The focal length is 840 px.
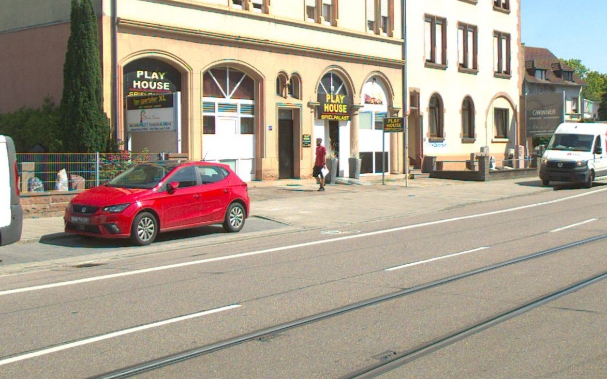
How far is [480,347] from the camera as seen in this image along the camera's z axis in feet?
21.9

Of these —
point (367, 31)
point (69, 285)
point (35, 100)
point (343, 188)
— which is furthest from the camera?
point (367, 31)

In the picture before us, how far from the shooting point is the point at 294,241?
16635 mm

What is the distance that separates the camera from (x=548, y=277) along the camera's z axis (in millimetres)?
10192

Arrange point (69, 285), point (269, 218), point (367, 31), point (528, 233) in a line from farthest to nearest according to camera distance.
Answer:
1. point (367, 31)
2. point (269, 218)
3. point (528, 233)
4. point (69, 285)

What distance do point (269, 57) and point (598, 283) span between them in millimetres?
20826

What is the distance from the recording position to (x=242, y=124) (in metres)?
29.4

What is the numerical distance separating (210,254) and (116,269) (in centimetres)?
218

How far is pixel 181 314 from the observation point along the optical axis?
8525 millimetres

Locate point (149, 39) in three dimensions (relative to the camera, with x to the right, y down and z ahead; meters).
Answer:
(-4.63, -4.31, 25.16)

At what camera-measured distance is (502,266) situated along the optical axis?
11.3m

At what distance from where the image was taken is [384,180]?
32.2m

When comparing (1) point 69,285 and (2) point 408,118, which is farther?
(2) point 408,118

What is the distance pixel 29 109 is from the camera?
26.3 m

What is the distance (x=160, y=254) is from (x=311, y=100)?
676 inches

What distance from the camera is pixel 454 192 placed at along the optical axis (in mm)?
29853

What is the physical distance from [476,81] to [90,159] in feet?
79.0

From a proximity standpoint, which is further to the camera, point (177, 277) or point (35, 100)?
point (35, 100)

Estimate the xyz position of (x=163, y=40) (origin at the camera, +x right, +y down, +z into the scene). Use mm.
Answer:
(-4295, -4373, 25566)

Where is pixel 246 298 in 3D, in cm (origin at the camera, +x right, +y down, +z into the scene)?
(-63, 114, 932)

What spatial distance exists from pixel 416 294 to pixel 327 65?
76.9 feet

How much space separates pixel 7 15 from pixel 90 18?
5108 millimetres

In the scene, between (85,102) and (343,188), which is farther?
(343,188)
